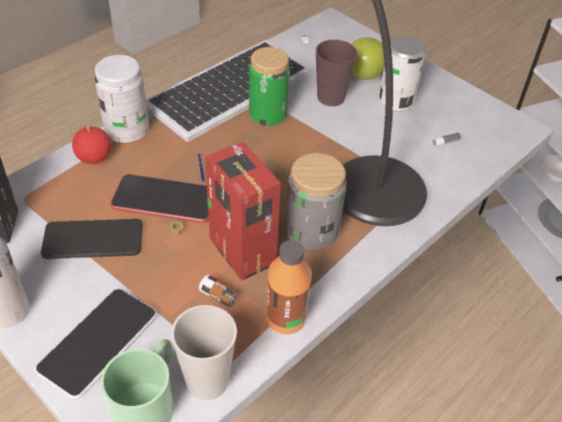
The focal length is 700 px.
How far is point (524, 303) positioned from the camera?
2.07 m

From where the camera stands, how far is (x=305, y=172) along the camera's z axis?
982 mm

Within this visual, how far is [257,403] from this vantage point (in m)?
1.82

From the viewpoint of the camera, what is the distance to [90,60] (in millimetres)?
2799

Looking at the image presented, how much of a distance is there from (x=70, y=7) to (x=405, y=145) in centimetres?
198.3

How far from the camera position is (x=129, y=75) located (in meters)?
1.11

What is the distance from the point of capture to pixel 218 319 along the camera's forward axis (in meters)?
0.85

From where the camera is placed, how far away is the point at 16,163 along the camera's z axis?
7.825ft

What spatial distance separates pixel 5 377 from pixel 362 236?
3.945 feet

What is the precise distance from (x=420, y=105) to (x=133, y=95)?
1.720ft

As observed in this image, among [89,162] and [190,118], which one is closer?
[89,162]

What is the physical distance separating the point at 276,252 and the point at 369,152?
11.82 inches

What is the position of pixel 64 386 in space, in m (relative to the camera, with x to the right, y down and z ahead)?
(-0.269, 0.218, 0.878)

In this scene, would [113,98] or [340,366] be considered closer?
[113,98]

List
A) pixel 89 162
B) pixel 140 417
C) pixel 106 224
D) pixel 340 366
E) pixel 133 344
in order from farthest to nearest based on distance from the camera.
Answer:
pixel 340 366, pixel 89 162, pixel 106 224, pixel 133 344, pixel 140 417

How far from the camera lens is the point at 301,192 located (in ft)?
3.21

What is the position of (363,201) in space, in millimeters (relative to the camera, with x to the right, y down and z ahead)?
(129, -14, 1102)

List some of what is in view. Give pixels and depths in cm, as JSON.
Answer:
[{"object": "battery", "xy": [446, 139], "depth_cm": 122.2}, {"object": "phone", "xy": [95, 343], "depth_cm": 92.1}, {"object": "can", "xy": [404, 71], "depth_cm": 122.0}]
